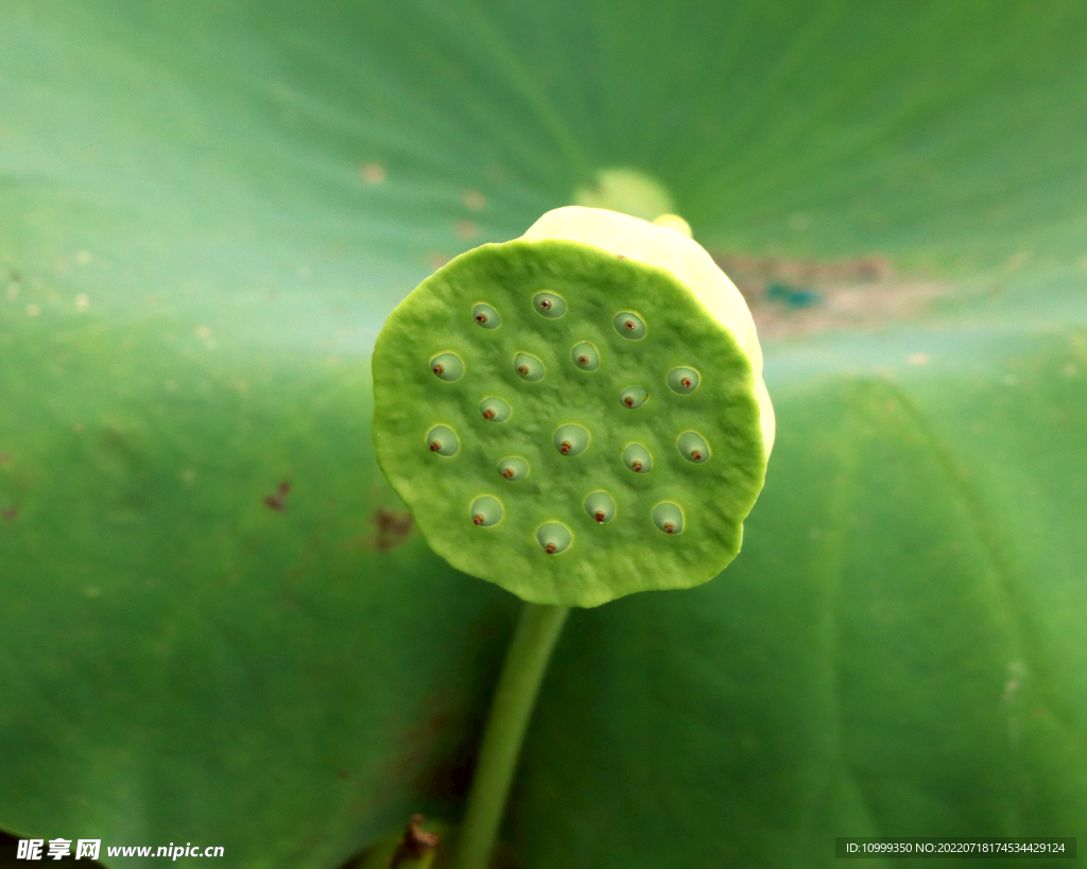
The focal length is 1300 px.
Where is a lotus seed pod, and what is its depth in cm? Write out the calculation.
Location: (579, 412)
Opposite edges: (390, 320), (758, 493)
Size in the image = sqrt((758 - 390)^2 + (493 - 320)^2) = 407 px
True size ≈ 9.0 cm
Distance from the camera = focal length * true size / size in the image = 1300 * 9.0 / 407 = 28.7 cm
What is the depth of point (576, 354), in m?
0.283
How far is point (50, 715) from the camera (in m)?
0.379
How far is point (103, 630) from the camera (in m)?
0.382
